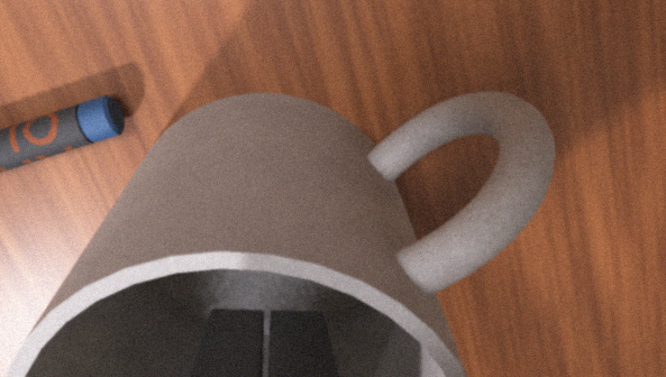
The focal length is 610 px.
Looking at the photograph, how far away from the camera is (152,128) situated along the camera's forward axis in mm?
180

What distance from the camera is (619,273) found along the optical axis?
0.685 feet

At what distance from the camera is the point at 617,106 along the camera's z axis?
0.609 ft

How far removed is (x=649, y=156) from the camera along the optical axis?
193 millimetres

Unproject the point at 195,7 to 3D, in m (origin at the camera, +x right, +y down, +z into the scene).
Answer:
(-0.038, -0.051, 0.167)

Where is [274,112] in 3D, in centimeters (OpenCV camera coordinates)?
(-1.6, -2.0, 16.0)

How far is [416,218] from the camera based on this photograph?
0.646ft

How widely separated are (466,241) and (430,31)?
0.282 ft

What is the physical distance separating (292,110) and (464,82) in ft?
0.171

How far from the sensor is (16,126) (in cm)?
17.0

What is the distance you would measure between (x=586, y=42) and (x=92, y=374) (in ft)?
0.522

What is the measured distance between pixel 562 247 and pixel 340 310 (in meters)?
0.075

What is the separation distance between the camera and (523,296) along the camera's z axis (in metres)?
0.211

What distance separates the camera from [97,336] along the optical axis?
0.148m

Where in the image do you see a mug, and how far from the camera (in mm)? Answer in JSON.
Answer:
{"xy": [284, 219], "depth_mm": 104}
